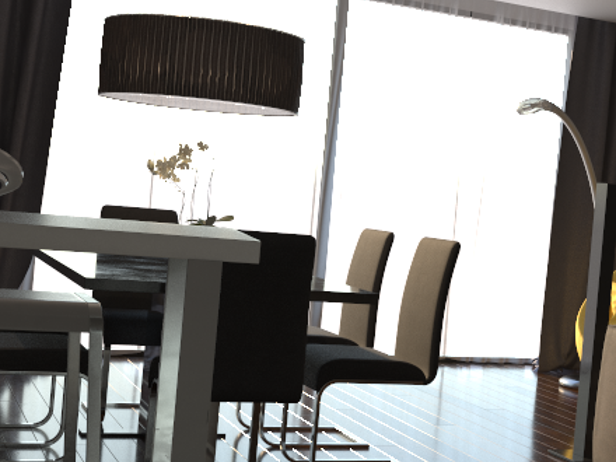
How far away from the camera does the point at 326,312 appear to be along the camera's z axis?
8301 mm

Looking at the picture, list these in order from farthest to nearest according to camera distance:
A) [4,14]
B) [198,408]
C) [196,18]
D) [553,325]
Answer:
[553,325], [4,14], [196,18], [198,408]

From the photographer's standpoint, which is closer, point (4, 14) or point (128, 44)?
point (128, 44)

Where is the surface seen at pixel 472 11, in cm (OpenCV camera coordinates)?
(116, -154, 859)

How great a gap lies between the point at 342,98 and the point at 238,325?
441 cm

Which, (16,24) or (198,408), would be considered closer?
(198,408)

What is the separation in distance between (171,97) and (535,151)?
4.75 m

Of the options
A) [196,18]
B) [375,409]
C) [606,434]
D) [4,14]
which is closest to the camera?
[196,18]

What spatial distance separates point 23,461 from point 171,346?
2.12 meters

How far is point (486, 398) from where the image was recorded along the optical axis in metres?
7.19

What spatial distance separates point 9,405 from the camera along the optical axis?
5904 mm

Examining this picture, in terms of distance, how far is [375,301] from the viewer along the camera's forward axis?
4455mm

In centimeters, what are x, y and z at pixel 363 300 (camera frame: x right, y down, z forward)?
(20, 25, 444)

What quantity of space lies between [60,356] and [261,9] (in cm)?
409

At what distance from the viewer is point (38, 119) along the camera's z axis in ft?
24.1

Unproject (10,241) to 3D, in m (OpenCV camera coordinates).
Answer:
(-0.49, 0.02, 2.11)

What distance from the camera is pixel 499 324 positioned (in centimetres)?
884

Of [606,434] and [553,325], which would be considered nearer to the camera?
[606,434]

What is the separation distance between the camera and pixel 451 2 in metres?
8.48

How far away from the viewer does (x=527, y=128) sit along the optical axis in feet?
28.9

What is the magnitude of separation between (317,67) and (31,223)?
20.0 feet

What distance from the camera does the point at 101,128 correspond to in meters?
7.62

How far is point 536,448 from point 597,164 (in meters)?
3.37
